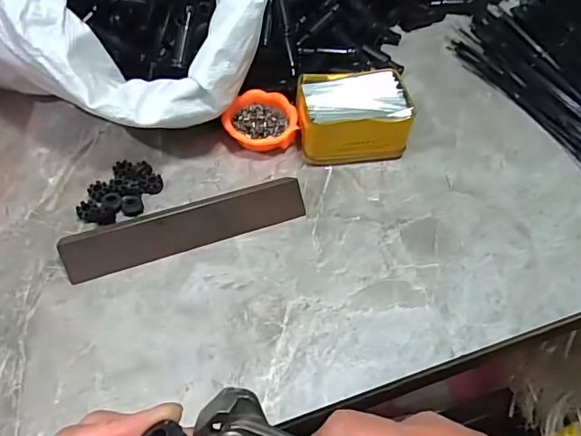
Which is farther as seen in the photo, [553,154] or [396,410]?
[396,410]

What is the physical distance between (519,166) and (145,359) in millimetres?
429

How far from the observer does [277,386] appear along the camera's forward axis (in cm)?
38.1

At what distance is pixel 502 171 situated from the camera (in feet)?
1.754

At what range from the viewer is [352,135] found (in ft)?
1.595

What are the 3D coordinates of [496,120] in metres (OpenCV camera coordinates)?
(0.245, -0.116, 0.584)

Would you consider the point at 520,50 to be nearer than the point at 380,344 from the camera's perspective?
No

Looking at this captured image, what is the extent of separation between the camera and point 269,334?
0.403 m

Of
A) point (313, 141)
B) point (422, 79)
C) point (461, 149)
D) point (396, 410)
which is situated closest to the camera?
point (313, 141)

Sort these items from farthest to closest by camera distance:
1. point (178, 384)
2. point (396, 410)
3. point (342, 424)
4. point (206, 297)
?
point (396, 410) > point (206, 297) > point (178, 384) > point (342, 424)

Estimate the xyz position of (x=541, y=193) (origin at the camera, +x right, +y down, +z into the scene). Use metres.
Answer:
(0.263, -0.026, 0.516)

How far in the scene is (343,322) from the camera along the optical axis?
0.414 metres

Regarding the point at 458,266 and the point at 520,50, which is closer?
the point at 458,266

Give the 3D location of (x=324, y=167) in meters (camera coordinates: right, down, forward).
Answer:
(0.036, -0.053, 0.520)

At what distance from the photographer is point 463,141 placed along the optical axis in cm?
55.9

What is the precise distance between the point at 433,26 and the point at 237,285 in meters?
0.492

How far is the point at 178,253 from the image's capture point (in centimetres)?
44.5

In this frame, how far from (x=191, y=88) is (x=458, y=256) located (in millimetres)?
290

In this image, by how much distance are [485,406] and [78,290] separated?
1.100 meters

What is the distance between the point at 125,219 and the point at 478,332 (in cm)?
33.1

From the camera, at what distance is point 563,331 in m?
0.858

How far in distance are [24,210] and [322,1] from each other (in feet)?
1.376

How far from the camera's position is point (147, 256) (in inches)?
17.22
